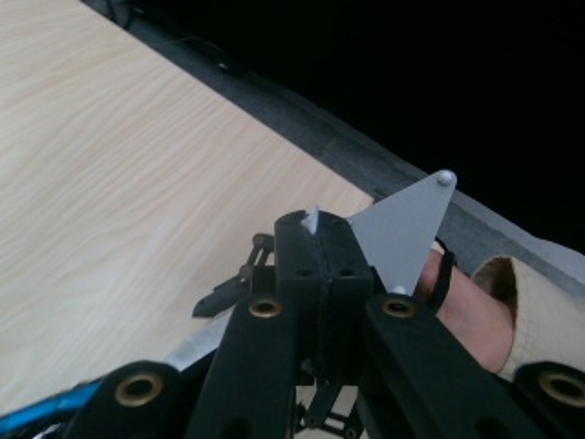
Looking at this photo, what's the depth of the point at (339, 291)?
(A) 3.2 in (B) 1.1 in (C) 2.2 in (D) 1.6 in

(A) 3.2 in

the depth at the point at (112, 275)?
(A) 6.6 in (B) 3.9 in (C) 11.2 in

(C) 11.2 in

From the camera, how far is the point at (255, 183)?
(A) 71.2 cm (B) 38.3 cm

(B) 38.3 cm

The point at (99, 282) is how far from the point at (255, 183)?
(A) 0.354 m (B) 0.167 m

(B) 0.167 m

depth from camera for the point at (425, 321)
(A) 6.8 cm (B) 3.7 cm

(A) 6.8 cm

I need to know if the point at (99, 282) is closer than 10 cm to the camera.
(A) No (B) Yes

(A) No

